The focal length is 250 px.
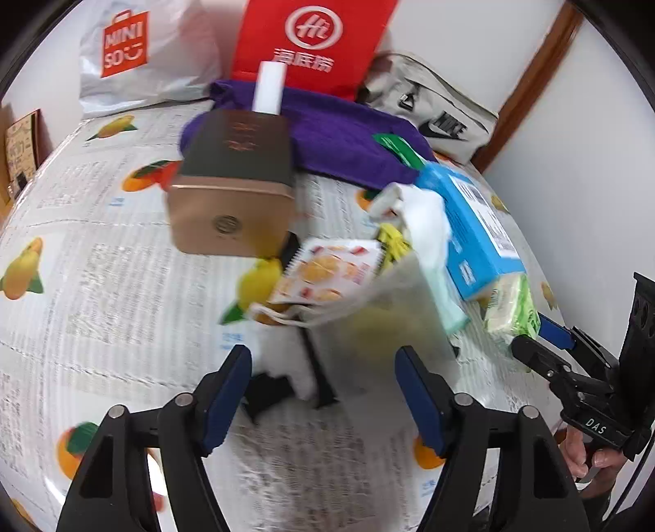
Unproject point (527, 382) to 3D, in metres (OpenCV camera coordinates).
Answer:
(0.241, 0.117, 0.208)

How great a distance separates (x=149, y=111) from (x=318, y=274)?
373 millimetres

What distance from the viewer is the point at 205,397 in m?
0.072

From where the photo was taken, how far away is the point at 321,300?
14.3 cm

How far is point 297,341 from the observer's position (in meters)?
0.158

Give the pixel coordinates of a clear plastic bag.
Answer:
[381,323]

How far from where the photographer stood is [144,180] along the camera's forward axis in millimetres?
182

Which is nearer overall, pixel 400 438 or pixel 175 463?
pixel 175 463

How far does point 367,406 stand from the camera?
0.465 feet

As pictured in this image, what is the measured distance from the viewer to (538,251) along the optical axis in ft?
1.624

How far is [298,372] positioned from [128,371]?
10.7 cm

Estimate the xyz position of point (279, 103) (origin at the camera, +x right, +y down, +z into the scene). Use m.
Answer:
(-0.054, -0.221, 0.246)

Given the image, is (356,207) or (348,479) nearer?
(348,479)

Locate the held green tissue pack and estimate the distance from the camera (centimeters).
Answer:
(512, 311), 13.7 centimeters

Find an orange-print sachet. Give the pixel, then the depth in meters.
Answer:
(328, 270), 0.155 meters

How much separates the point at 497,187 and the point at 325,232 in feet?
2.340

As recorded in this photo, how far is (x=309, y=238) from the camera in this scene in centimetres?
20.8

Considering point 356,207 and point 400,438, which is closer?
point 400,438

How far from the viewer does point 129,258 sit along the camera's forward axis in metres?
0.143

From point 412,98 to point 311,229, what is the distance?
0.388 m
